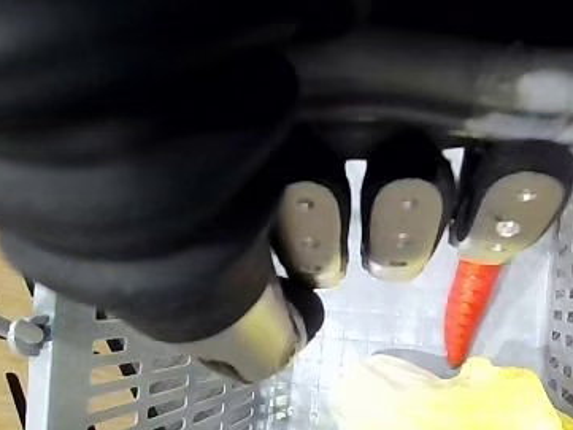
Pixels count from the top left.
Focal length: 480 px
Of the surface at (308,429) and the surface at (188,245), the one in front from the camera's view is the surface at (188,245).
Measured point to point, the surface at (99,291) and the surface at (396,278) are 7 centimetres apart.
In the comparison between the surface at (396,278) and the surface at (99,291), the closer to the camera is the surface at (99,291).
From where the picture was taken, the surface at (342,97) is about 7 centimetres away.
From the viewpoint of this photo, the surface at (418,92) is 7 centimetres away.
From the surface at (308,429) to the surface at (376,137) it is 33 centimetres.
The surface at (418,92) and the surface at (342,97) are 1 centimetre apart.
